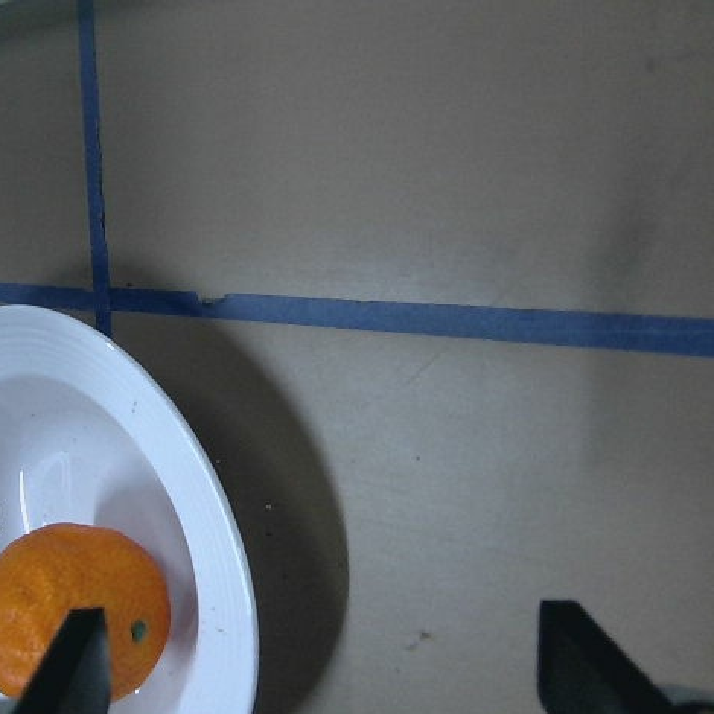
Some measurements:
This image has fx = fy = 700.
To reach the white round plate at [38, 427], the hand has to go left.
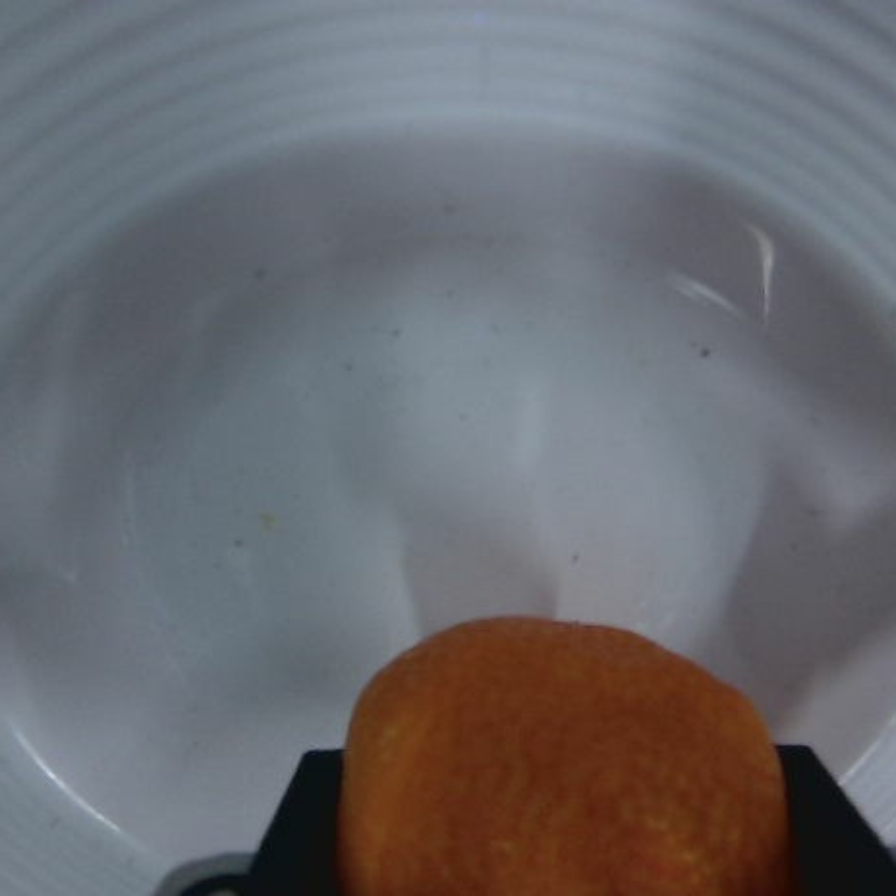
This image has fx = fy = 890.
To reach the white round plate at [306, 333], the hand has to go left.
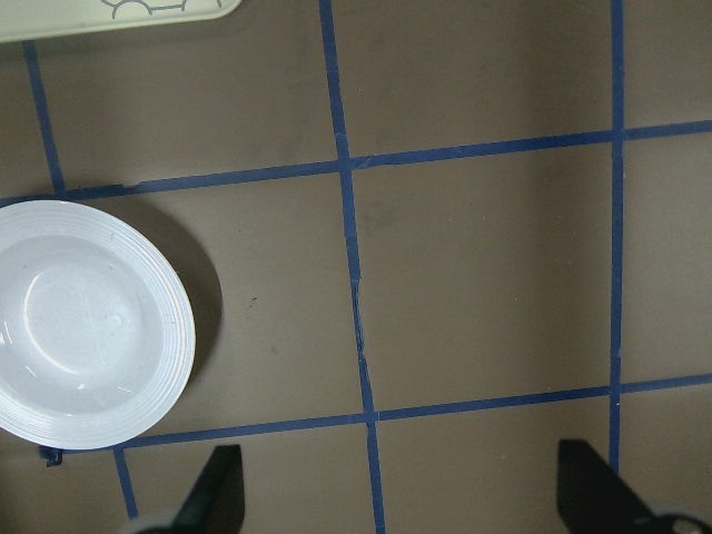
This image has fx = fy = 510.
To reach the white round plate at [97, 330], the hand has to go left.
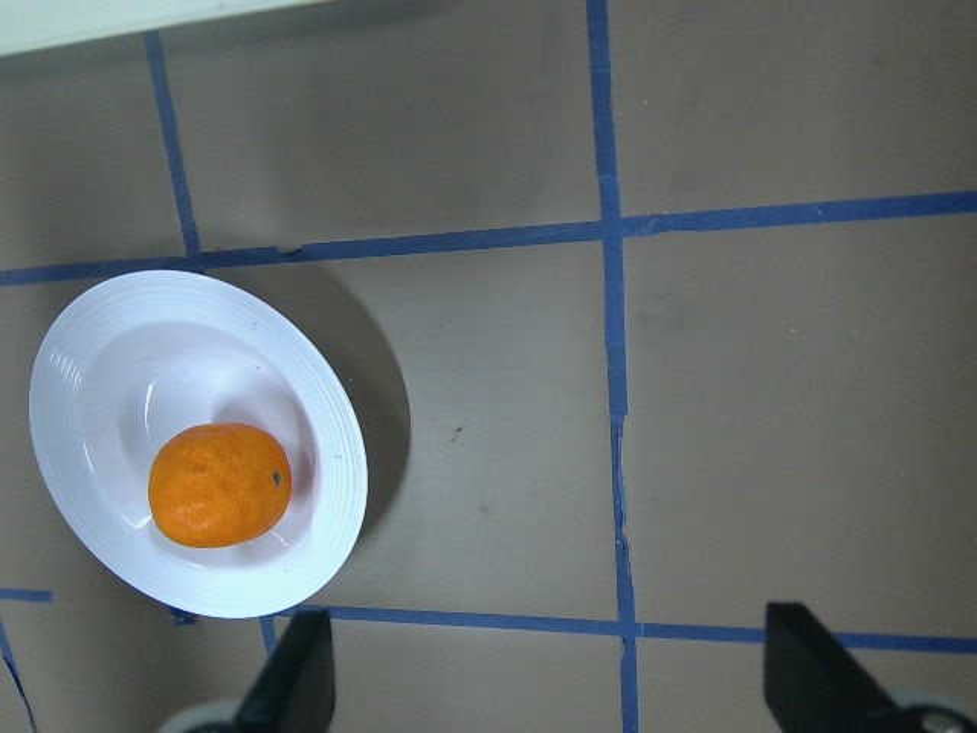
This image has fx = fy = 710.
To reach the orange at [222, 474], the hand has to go left.
